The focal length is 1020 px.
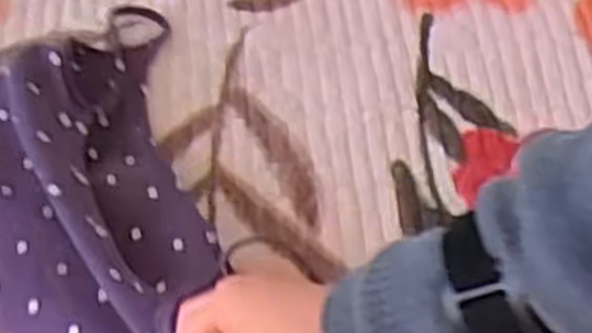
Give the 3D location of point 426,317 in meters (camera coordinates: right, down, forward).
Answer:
(0.052, 0.060, 0.408)

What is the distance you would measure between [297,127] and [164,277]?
0.170 meters

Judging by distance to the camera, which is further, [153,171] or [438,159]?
[438,159]

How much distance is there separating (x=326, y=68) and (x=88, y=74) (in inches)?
6.74

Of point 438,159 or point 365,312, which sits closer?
point 365,312

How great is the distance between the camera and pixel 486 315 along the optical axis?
39.3cm

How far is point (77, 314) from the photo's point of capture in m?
0.568

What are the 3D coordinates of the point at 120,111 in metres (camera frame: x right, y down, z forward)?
(-0.122, -0.038, 0.706)

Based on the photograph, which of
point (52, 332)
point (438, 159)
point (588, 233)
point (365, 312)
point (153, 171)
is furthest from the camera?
point (438, 159)

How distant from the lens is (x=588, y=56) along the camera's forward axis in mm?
760

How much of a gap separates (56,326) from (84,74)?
21.9 cm

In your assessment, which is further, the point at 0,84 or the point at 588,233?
the point at 0,84

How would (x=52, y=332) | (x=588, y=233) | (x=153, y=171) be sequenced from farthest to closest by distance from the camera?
(x=153, y=171)
(x=52, y=332)
(x=588, y=233)

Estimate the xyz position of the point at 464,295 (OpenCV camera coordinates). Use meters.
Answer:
(0.065, 0.050, 0.395)

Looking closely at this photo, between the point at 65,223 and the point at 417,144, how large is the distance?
254 mm

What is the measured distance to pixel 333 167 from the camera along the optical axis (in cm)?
70.4

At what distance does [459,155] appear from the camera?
27.95 inches

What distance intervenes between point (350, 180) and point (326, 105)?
0.213 ft

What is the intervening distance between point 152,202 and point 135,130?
0.237 ft

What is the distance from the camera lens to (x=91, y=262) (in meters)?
0.581

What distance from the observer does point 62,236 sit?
1.985 ft

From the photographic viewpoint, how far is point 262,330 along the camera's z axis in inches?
18.28

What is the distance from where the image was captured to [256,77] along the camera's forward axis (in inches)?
29.42
